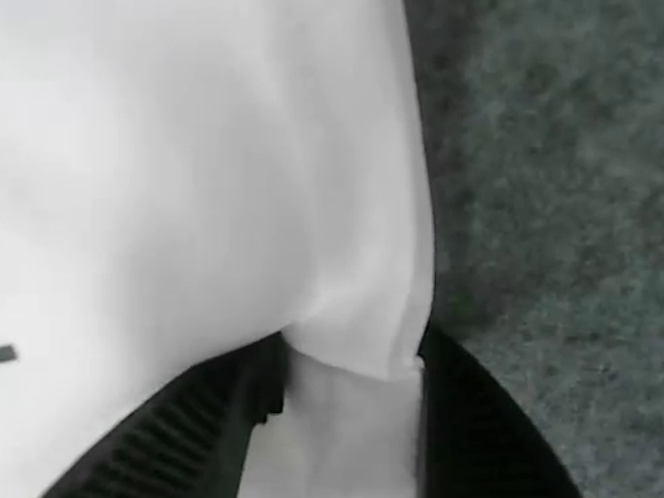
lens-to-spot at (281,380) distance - 12.0 centimetres
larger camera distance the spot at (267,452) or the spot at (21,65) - the spot at (267,452)
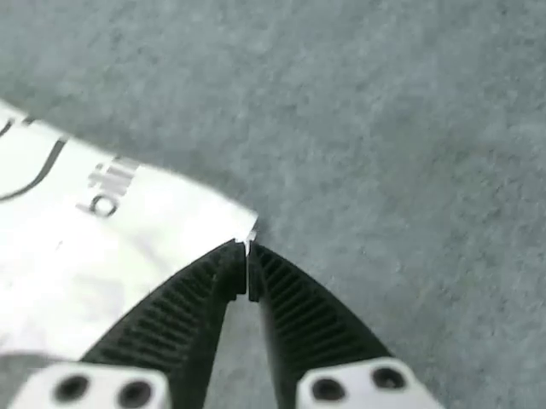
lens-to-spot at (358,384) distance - 7.3 centimetres
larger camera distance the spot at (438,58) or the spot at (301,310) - the spot at (438,58)
